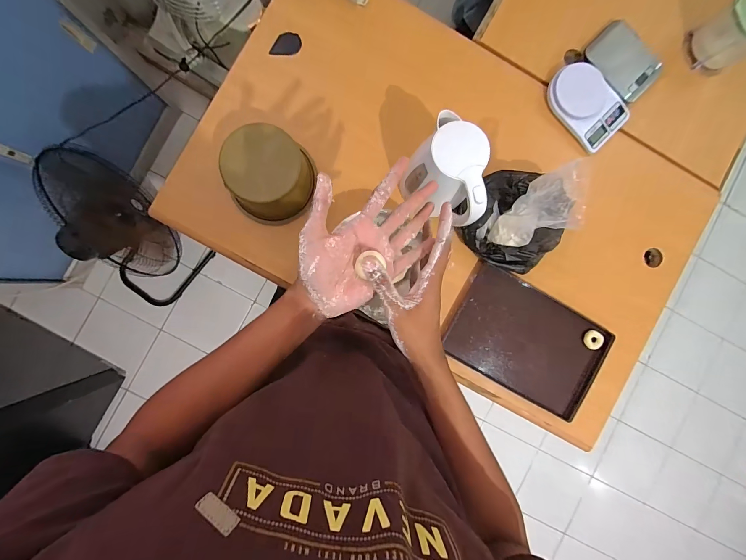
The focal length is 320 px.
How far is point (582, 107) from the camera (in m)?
0.757
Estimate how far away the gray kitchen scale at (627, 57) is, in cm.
77.9
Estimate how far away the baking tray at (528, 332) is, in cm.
79.0
